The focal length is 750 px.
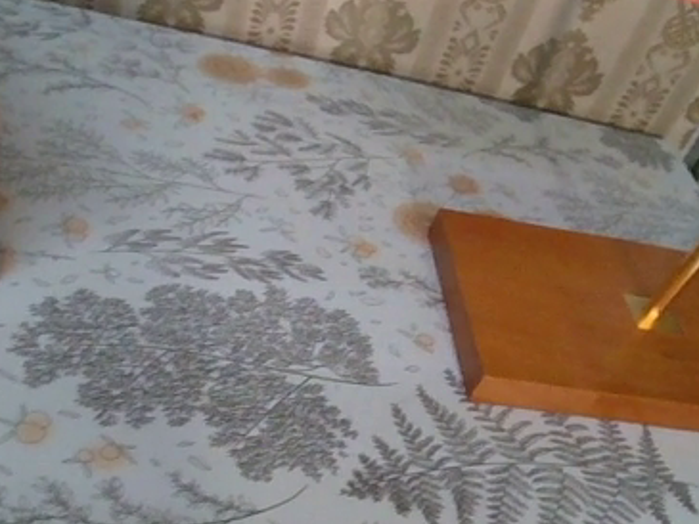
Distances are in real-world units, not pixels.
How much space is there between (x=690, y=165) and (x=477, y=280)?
32.2 centimetres

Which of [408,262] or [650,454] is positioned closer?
[650,454]

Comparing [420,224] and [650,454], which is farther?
[420,224]

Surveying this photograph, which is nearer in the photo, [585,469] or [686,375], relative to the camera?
[585,469]

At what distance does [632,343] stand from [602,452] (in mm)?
63

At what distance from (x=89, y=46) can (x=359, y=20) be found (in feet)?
0.622

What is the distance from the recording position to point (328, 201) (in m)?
0.424

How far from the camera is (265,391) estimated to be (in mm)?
309

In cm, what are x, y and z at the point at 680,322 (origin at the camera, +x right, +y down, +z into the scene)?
(16.9, 3.2, 39.9)

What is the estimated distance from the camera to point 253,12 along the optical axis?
539 mm

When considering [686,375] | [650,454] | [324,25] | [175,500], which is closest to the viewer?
[175,500]

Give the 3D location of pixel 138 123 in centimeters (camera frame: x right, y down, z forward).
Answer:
(-12.2, -8.0, 43.1)

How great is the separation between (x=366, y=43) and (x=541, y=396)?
1.045ft

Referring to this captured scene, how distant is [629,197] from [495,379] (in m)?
0.245

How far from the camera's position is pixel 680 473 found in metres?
0.342

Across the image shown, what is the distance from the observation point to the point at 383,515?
11.01 inches

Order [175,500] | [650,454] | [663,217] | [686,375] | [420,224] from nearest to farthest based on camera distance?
[175,500], [650,454], [686,375], [420,224], [663,217]

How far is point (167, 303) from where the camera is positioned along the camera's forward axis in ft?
1.083

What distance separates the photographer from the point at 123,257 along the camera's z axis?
0.344 m

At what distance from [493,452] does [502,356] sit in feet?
0.146

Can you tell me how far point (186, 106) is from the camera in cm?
45.9

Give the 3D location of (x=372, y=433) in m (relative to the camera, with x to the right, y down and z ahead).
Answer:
(0.009, 0.071, 0.308)

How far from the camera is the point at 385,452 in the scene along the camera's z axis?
0.303m
